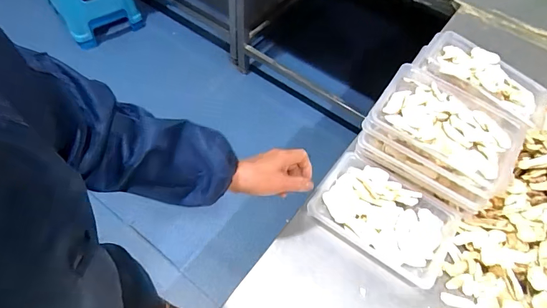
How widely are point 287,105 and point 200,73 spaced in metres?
0.479

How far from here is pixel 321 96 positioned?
5.425 feet

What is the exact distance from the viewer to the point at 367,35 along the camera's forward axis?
6.647 ft

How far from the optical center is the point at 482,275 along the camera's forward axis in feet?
1.802

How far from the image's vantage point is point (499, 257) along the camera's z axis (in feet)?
1.794

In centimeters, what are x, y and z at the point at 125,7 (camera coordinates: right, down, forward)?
(-70.1, -69.2, 175.6)

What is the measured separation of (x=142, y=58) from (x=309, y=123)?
935mm

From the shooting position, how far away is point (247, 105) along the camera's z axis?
1.824 m

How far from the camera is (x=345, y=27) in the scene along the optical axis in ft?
6.652

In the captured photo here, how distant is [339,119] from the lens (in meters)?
1.663

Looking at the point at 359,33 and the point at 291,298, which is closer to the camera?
the point at 291,298

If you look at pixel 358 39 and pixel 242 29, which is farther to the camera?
pixel 358 39

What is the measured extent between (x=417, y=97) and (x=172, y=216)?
3.253ft

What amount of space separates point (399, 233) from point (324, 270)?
13.0cm

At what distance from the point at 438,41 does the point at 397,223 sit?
13.67 inches

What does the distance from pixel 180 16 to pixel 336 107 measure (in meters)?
0.967

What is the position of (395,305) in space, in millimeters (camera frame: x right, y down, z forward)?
(175, 217, 532)

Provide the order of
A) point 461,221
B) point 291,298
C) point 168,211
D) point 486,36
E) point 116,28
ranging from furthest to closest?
point 116,28, point 168,211, point 486,36, point 461,221, point 291,298

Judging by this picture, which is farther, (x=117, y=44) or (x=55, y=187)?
(x=117, y=44)

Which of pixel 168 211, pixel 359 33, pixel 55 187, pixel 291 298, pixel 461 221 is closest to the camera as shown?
pixel 55 187

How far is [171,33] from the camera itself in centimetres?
187.8

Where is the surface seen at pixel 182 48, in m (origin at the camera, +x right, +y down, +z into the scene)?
(-0.454, -0.525, 1.856)

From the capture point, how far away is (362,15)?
1.975m
